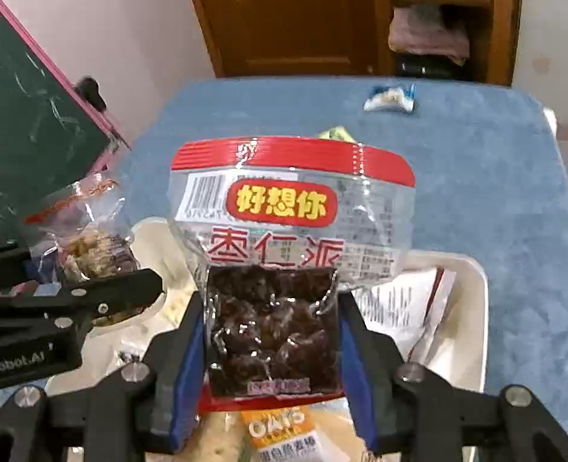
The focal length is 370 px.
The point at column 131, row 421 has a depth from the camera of 6.4 centimetres.
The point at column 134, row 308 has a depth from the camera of 16.5 centimetres.
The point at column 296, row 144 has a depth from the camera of 10.5 centimetres.
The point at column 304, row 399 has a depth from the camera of 10.2 centimetres.
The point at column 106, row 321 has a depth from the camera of 15.5 centimetres.
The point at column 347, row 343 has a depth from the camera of 9.7 centimetres.
